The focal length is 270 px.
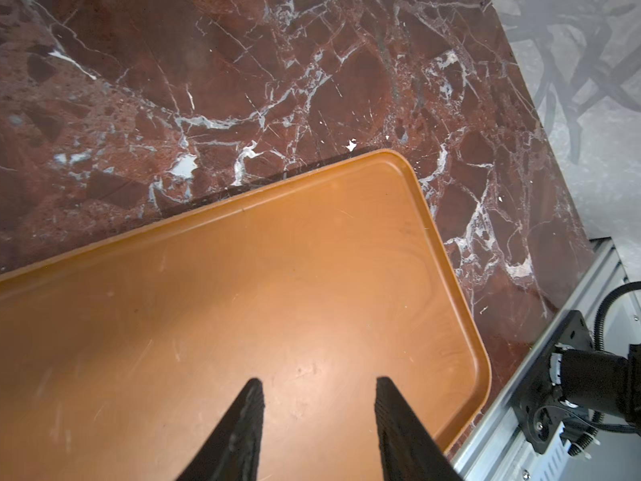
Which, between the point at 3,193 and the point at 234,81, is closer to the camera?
the point at 3,193

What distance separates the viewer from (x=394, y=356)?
0.255m

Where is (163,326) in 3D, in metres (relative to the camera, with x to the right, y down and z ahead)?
(-0.104, 0.053, 0.179)

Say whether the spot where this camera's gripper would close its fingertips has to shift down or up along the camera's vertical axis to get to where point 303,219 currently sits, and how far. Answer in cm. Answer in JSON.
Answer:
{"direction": "up", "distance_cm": 6.7}

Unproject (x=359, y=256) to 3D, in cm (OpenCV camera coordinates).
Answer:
(3.6, 1.4, 25.5)

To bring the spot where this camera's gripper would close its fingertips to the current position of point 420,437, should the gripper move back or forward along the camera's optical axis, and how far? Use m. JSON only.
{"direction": "back", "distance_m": 0.028}

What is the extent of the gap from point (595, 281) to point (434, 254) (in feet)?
1.241

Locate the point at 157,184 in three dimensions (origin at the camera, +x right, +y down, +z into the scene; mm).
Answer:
(-117, -38, 194)

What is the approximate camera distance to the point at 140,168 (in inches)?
7.49

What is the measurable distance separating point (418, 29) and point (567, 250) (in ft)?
1.281

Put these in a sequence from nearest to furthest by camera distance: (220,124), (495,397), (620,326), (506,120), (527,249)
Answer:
1. (220,124)
2. (495,397)
3. (527,249)
4. (506,120)
5. (620,326)

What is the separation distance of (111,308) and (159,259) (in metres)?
0.038

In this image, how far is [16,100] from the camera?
16.6cm

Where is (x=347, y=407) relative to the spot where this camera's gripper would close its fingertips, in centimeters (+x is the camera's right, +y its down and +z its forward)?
(2.3, 8.0, 13.2)

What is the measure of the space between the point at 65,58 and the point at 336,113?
0.689 feet

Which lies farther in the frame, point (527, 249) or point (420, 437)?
point (527, 249)

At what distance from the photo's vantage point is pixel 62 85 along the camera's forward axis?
0.178 metres

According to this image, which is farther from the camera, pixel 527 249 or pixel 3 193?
pixel 527 249

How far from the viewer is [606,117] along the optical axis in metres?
0.454

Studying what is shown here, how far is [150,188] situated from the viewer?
191mm

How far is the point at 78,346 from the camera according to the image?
0.521 feet

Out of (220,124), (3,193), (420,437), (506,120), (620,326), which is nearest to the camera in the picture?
(420,437)

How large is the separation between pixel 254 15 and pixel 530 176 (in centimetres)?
43.6

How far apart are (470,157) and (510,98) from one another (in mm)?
169

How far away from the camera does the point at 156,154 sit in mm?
196

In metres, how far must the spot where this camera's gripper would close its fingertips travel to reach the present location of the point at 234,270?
0.131

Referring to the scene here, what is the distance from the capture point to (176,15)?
21.8cm
